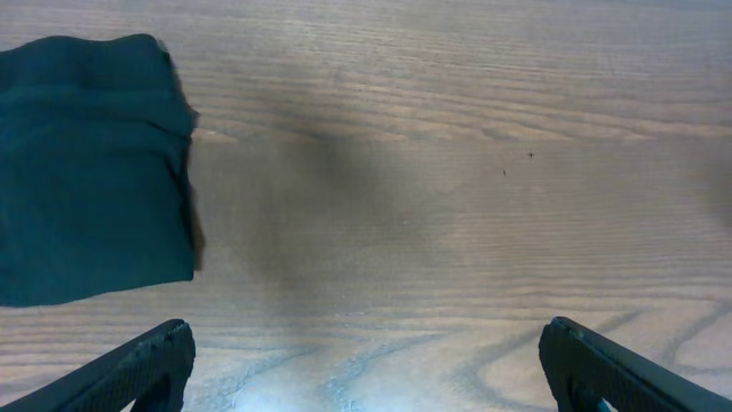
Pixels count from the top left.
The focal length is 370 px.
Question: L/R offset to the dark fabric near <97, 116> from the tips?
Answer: 20.9 cm left.

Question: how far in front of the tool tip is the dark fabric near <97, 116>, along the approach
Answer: 21.3 cm.

